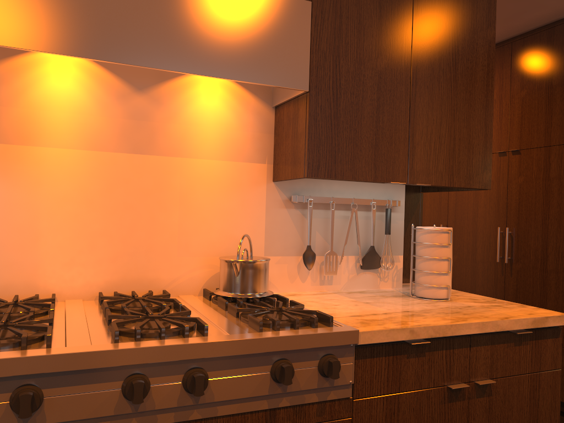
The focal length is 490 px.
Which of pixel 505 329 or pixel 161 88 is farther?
pixel 161 88

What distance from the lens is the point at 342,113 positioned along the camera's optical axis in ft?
5.85

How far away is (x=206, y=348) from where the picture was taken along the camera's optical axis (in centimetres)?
120

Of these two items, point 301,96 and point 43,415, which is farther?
point 301,96

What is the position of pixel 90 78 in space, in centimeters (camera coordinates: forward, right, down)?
(172, -67, -47)

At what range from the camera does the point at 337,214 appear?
213 cm

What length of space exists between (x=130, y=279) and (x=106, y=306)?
0.31 metres

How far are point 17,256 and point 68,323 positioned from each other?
0.43 m

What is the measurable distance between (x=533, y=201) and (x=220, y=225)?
7.98ft

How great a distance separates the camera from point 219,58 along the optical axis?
1589 millimetres

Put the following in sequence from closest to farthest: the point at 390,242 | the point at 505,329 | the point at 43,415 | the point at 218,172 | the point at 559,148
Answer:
the point at 43,415 < the point at 505,329 < the point at 218,172 < the point at 390,242 < the point at 559,148

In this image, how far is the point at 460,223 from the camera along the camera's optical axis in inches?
155

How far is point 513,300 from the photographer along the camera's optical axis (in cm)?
346

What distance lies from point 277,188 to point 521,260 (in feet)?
7.35

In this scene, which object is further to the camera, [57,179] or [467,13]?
[467,13]

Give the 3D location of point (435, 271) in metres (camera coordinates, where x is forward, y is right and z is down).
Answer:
(1.94, 0.61, 0.24)

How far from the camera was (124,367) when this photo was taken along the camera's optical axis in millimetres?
1139

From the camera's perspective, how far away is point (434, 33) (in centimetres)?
195

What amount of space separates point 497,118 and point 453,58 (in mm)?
1889

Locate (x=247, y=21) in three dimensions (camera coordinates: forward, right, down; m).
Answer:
(1.63, -0.11, -0.63)

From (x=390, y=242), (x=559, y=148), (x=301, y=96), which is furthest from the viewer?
(x=559, y=148)

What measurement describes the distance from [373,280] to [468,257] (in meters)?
1.96

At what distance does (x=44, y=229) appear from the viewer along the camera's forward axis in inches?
65.4
